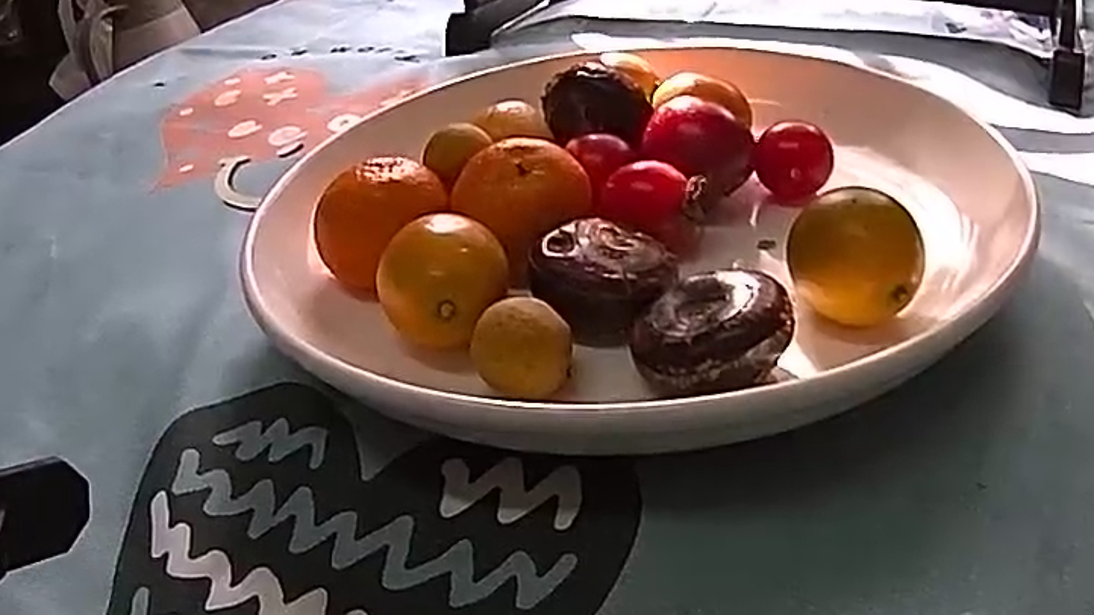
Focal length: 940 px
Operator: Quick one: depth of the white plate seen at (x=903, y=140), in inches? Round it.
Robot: 13 inches
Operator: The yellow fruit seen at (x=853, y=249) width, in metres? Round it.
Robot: 0.04 metres
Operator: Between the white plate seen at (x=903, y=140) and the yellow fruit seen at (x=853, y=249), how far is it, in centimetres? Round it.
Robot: 12 centimetres
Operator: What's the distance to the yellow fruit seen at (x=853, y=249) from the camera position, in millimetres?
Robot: 244 millimetres
